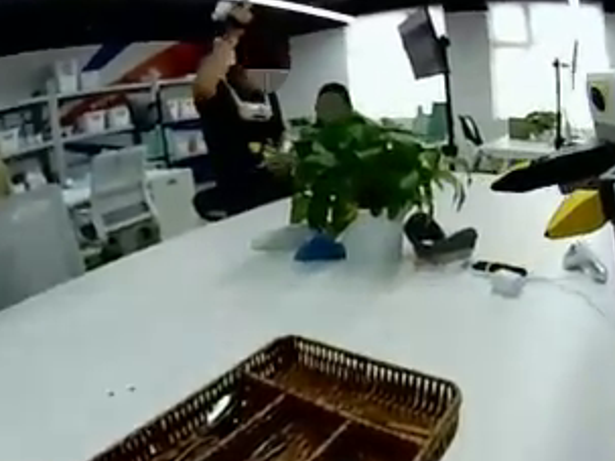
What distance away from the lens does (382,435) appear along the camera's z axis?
14.73 inches

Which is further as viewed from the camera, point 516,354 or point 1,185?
point 1,185

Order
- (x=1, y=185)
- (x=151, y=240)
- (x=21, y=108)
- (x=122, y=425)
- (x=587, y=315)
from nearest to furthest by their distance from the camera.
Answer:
(x=122, y=425), (x=587, y=315), (x=1, y=185), (x=151, y=240), (x=21, y=108)

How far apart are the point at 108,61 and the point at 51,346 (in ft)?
18.383

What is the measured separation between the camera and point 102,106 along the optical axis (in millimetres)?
5044

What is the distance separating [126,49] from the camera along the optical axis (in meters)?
5.271

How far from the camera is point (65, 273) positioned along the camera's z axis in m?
1.119

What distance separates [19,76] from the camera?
431.1cm

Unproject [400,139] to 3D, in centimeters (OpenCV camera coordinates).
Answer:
(17.2, -17.1, 77.2)

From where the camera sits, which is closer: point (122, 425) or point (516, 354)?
point (122, 425)

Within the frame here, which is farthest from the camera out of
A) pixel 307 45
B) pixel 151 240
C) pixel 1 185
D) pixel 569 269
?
pixel 307 45

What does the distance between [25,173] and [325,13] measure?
4.510 metres

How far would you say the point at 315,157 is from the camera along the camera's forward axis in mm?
825

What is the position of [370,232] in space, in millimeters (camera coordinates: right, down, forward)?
(132, 4, 897)

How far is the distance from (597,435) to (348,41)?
634.8cm

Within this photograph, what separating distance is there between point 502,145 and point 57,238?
3462 mm

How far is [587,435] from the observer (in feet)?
1.178

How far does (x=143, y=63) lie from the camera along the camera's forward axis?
548.4cm

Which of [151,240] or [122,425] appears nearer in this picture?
[122,425]

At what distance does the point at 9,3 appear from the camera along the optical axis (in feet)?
11.495

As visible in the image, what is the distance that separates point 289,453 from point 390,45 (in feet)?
19.660

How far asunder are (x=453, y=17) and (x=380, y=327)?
5.740 m

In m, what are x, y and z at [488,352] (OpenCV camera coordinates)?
(0.256, 0.167, 0.550)
